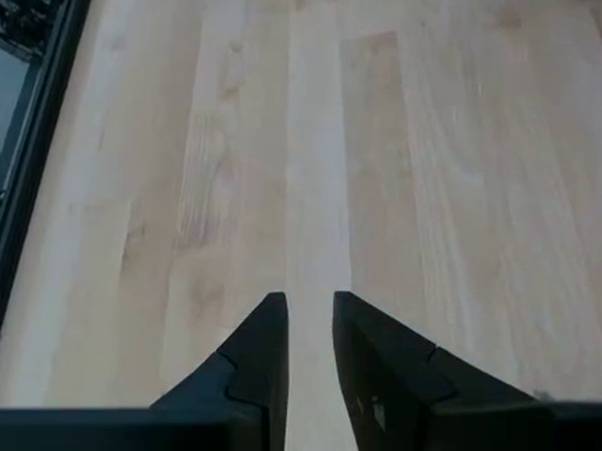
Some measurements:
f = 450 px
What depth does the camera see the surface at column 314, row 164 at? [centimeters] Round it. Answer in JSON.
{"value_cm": 36}
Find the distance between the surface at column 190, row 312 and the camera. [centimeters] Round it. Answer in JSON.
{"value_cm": 34}
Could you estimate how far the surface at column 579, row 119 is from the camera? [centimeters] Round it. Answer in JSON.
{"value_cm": 33}
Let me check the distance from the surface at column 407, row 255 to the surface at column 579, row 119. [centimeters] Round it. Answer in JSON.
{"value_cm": 15}
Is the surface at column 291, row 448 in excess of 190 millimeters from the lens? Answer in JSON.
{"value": true}
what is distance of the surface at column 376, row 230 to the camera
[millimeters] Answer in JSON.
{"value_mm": 328}
